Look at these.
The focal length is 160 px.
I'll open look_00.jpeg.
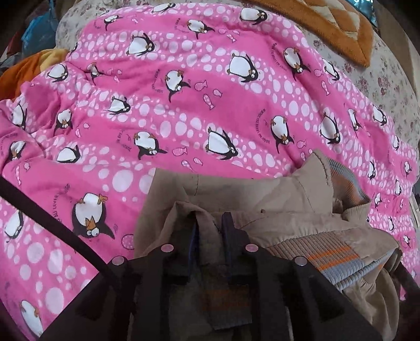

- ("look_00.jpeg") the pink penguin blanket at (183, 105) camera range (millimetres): 227
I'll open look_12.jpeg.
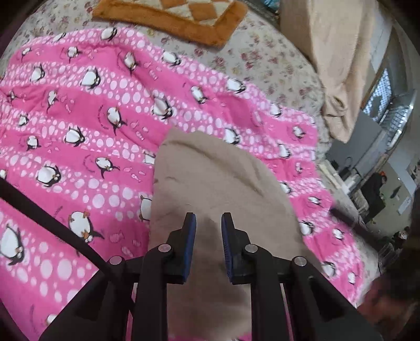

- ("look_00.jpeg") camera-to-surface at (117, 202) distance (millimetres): 124
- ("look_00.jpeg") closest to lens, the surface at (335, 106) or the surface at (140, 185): surface at (140, 185)
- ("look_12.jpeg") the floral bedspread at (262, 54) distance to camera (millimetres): 375
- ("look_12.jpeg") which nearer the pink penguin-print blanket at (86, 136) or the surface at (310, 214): pink penguin-print blanket at (86, 136)
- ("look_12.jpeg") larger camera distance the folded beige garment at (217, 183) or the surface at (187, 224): folded beige garment at (217, 183)
